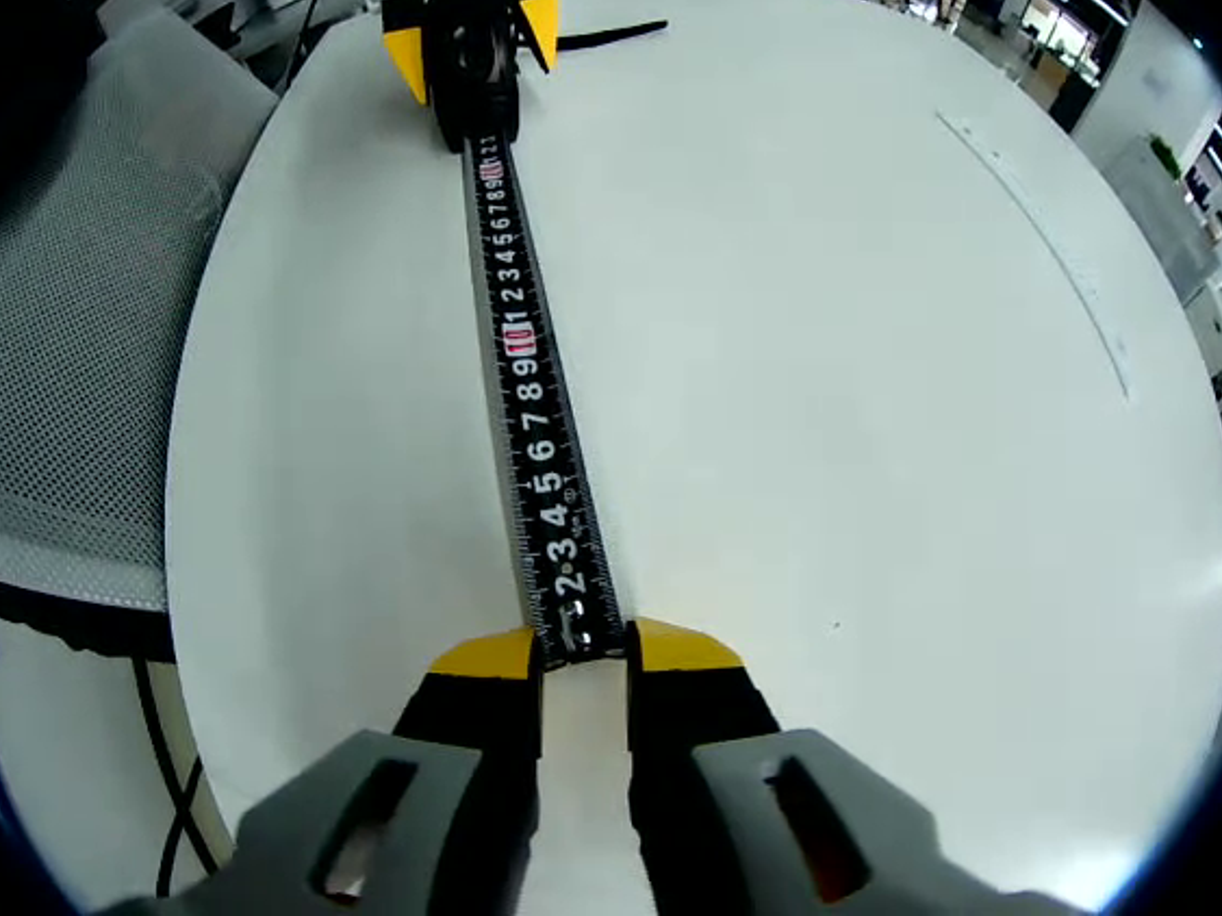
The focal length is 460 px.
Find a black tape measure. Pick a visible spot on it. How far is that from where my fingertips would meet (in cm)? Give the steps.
Where the fingertips would meet: at (601, 621), depth ≈ 12.5 cm
Black tape measure: at (558, 545), depth ≈ 12.4 cm
Forward = object depth - fingertip depth = 12.4 - 12.5 = -0.1 cm
Right of the fingertips ≈ -1.2 cm
Down from the fingertips ≈ -2.4 cm
Straight-line distance = √(forward² + right² + down²) = √((-0.1)² + (-1.2)² + (-2.4)²) = 2.7 cm
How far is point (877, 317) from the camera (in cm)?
16.9
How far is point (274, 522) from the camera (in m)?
0.140
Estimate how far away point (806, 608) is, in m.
0.127
